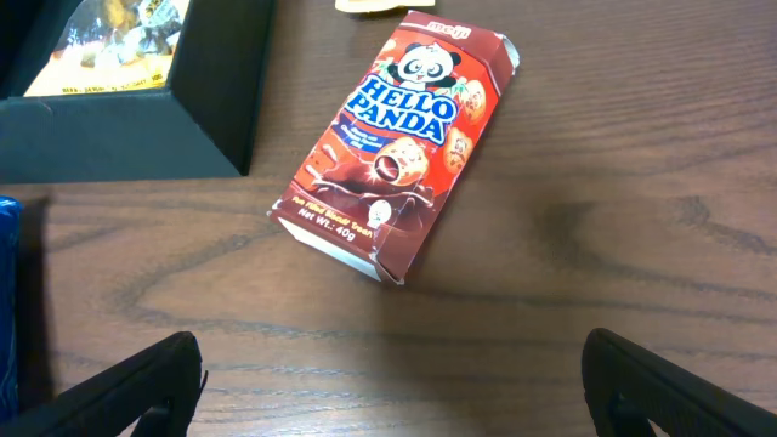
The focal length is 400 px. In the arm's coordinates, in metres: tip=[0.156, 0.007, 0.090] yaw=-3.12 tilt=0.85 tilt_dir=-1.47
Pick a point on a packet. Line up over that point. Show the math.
Packet: at (112, 56)
Spot straight below the gripper: (403, 376)
Error right in the image ≈ -0.157 m
Error up in the image ≈ 0.160 m
Image right, in the arm's axes = (cos(yaw), sin(yaw)) = (cos(-3.12), sin(-3.12)) = (-1.000, -0.022)
Image up, in the arm's axes = (-sin(yaw), cos(yaw)) = (0.022, -1.000)
Move = error right × image right + error up × image up = -0.157 × (-1.000, -0.022) + 0.160 × (0.022, -1.000) = (0.161, -0.157) m
Goal = tip + move = (0.156, 0.007) + (0.161, -0.157) = (0.317, -0.150) m
Distance to move = √(0.161² + (-0.157)²) = 0.225 m
Lined up before the move (within 0.02 m)? 0.225 ≥ 0.02, so no
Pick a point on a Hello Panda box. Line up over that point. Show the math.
Hello Panda box: at (359, 204)
Spot straight below the gripper: (403, 376)
Error right in the image ≈ -0.017 m
Error up in the image ≈ 0.070 m
Image right, in the arm's axes = (cos(yaw), sin(yaw)) = (cos(-3.12), sin(-3.12)) = (-1.000, -0.022)
Image up, in the arm's axes = (-sin(yaw), cos(yaw)) = (0.022, -1.000)
Move = error right × image right + error up × image up = -0.017 × (-1.000, -0.022) + 0.070 × (0.022, -1.000) = (0.019, -0.070) m
Goal = tip + move = (0.156, 0.007) + (0.019, -0.070) = (0.175, -0.063) m
Distance to move = √(0.019² + (-0.070)²) = 0.073 m
Lined up before the move (within 0.02 m)? 0.073 ≥ 0.02, so no
